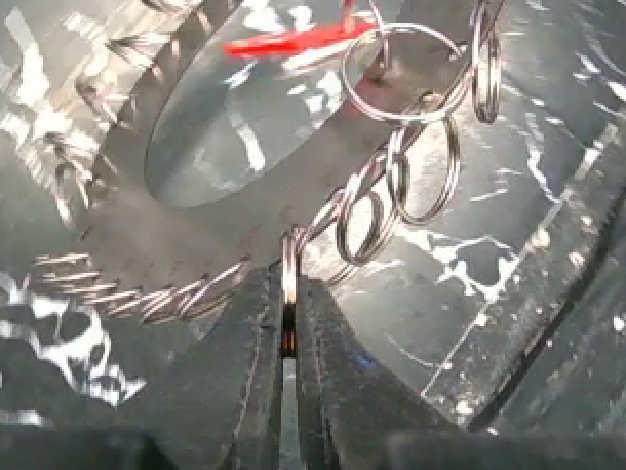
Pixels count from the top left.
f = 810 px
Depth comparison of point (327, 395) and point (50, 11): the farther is point (50, 11).
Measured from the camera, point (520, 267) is 36.8 centimeters away.
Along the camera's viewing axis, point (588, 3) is 36.7 centimeters out.
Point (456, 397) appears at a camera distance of 36.3 centimeters.
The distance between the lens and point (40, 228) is 32.0 centimeters.
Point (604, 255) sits 37.9 centimeters from the camera.
